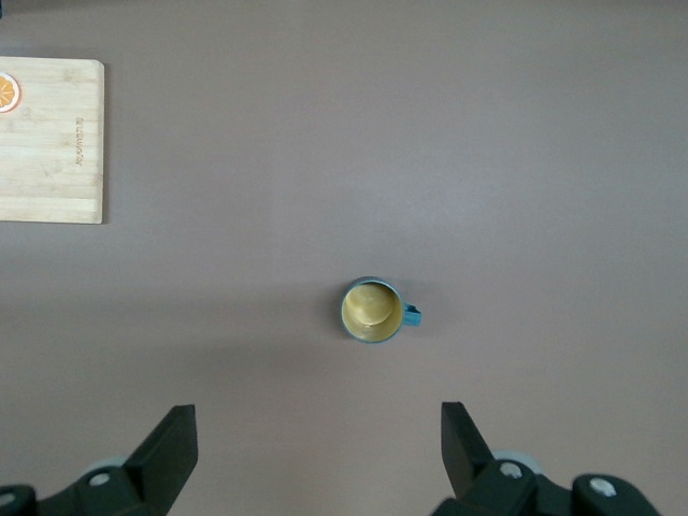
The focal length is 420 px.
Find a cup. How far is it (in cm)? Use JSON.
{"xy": [376, 312], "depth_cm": 61.7}
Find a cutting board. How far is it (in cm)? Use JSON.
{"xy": [51, 97], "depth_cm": 60.3}
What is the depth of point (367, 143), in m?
0.608
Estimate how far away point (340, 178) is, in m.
0.612
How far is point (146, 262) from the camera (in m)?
0.626
